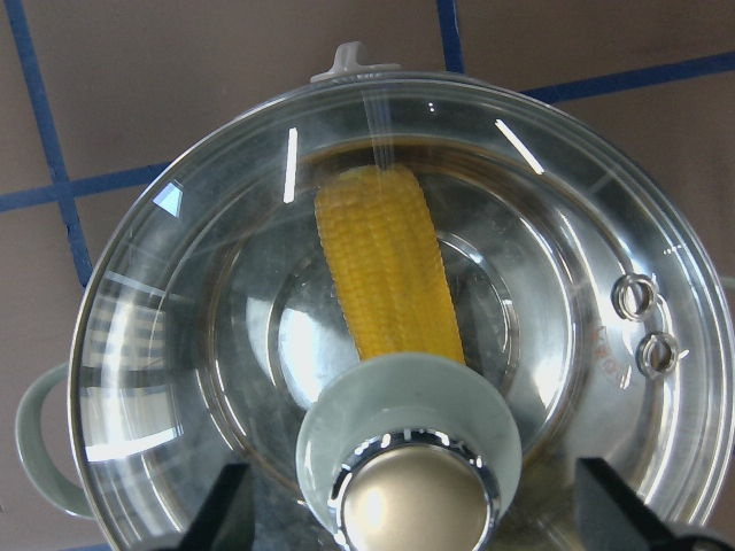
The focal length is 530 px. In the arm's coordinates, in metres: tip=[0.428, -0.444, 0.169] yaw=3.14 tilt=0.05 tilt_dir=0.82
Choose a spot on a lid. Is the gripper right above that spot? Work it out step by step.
Lid: at (213, 338)
Where the gripper would land: (410, 471)
Offset right in the picture ≈ -0.088 m
Offset up in the picture ≈ 0.019 m
Picture right, in the arm's axes = (cos(yaw), sin(yaw)) = (cos(3.14), sin(3.14)) = (-1.000, 0.002)
Picture up, in the arm's axes = (-sin(yaw), cos(yaw)) = (-0.002, -1.000)
Move = offset right × picture right + offset up × picture up = -0.088 × (-1.000, 0.002) + 0.019 × (-0.002, -1.000) = (0.088, -0.019) m
Goal = tip + move = (0.428, -0.444) + (0.088, -0.019) = (0.516, -0.463) m
Distance to move = √(0.088² + (-0.019)²) = 0.090 m
Lined up (within 0.02 m)? 0.090 ≥ 0.02, so no
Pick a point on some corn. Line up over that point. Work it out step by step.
Corn: at (376, 229)
Where the gripper would land: (410, 471)
Offset right in the picture ≈ -0.011 m
Offset up in the picture ≈ 0.069 m
Picture right, in the arm's axes = (cos(yaw), sin(yaw)) = (cos(3.14), sin(3.14)) = (-1.000, 0.002)
Picture up, in the arm's axes = (-sin(yaw), cos(yaw)) = (-0.002, -1.000)
Move = offset right × picture right + offset up × picture up = -0.011 × (-1.000, 0.002) + 0.069 × (-0.002, -1.000) = (0.011, -0.069) m
Goal = tip + move = (0.428, -0.444) + (0.011, -0.069) = (0.439, -0.513) m
Distance to move = √(0.011² + (-0.069)²) = 0.070 m
Lined up already (within 0.02 m)? 0.070 ≥ 0.02, so no
